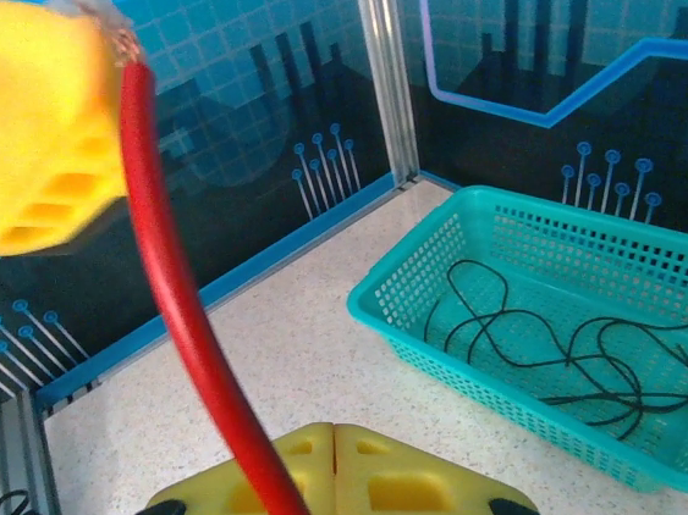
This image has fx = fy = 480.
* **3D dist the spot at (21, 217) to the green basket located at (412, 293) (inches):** 20.3
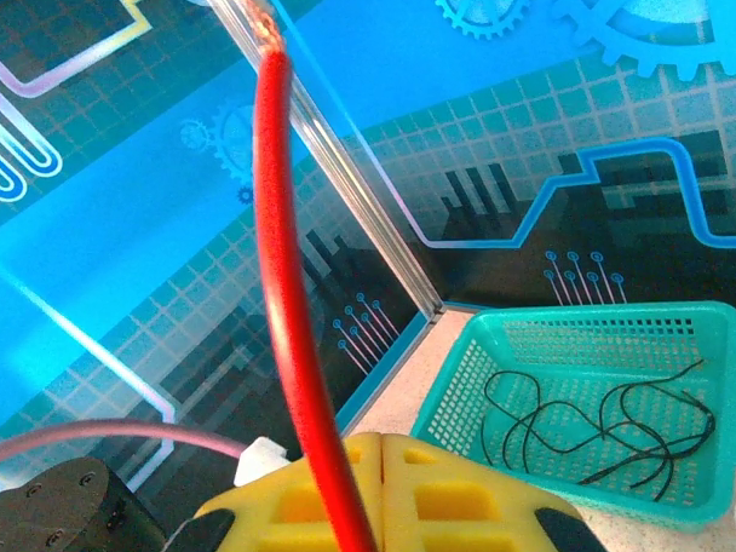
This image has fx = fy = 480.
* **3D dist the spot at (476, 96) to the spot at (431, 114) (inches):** 3.4
